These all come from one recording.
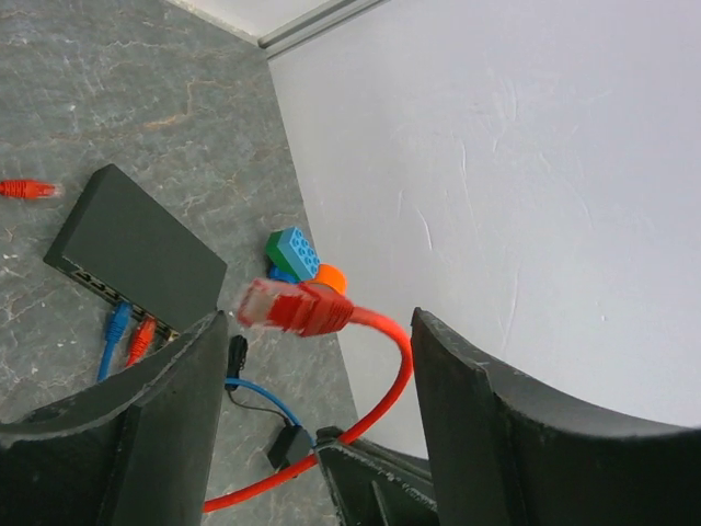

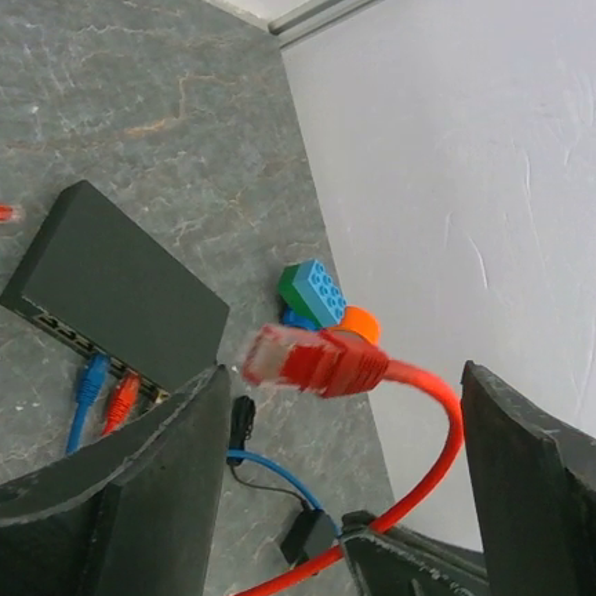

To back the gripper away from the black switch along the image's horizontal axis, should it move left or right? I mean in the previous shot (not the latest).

Right.

